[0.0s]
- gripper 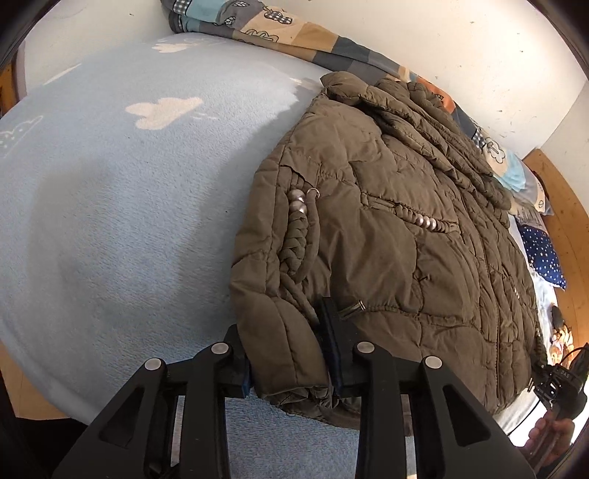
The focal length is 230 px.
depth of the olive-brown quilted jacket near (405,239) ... 5.8 in.
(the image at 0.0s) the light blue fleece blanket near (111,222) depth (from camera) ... 4.5 in.
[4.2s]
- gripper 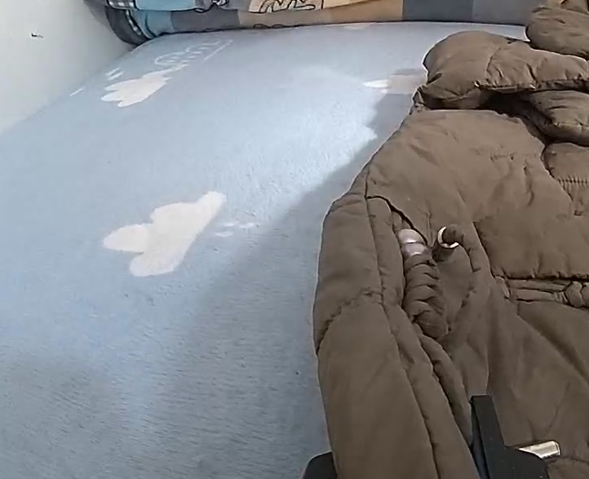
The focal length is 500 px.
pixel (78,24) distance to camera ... 31.6 in.
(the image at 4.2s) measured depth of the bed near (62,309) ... 12.1 in.
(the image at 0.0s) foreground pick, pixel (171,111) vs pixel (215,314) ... Pixel (215,314).
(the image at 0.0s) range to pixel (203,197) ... 5.9 in.
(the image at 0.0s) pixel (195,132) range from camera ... 7.3 in.
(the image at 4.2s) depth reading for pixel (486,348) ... 6.7 in.
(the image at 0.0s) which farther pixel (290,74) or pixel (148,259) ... Pixel (290,74).
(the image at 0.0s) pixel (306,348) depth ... 3.1 in.
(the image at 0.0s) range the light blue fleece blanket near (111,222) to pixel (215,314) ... 3.8 in.
